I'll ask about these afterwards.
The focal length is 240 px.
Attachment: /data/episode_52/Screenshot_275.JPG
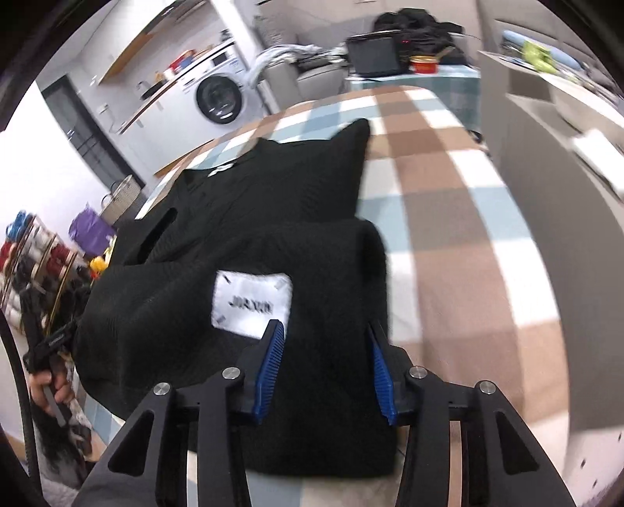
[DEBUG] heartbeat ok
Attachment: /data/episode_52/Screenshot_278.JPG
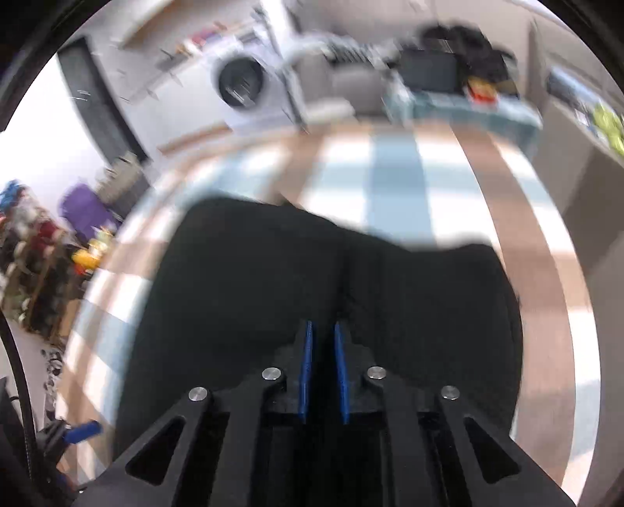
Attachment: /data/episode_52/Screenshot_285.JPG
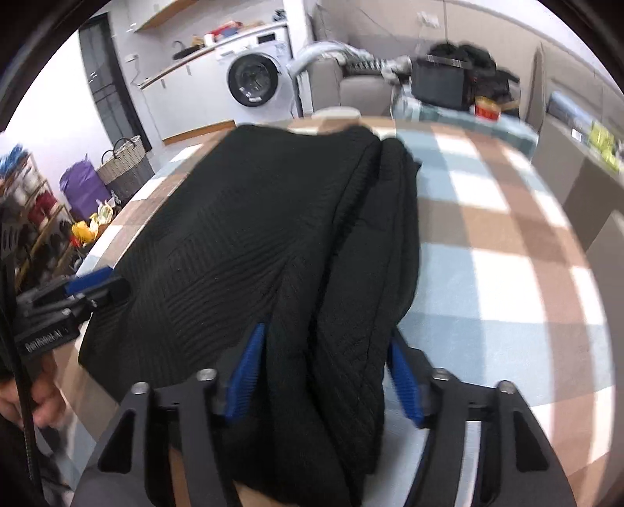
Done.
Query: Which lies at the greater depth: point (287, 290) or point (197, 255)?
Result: point (197, 255)
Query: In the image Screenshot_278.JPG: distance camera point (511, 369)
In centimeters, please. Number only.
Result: 10.7
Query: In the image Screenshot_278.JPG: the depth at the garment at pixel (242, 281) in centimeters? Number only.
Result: 15.2
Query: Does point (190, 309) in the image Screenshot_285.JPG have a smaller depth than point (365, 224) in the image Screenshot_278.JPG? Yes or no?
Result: yes
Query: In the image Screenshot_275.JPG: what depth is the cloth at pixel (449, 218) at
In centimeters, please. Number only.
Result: 17.1
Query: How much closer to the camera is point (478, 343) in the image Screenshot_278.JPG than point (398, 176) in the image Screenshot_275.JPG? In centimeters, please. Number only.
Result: 9.4
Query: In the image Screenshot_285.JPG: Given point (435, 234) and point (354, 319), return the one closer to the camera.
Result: point (354, 319)
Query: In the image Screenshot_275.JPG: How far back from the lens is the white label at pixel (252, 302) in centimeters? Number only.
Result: 15.9
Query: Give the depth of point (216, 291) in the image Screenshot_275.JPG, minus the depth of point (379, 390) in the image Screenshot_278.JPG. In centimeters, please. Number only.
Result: 10.1
